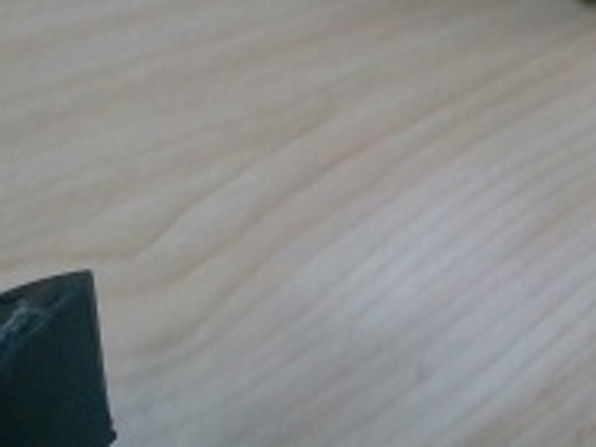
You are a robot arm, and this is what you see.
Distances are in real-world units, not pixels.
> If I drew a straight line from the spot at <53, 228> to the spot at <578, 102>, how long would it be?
approx. 13.9 cm
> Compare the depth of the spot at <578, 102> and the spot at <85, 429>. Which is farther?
the spot at <578, 102>
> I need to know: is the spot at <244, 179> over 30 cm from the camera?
nope
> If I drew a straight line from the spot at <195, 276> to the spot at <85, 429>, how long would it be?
approx. 6.8 cm
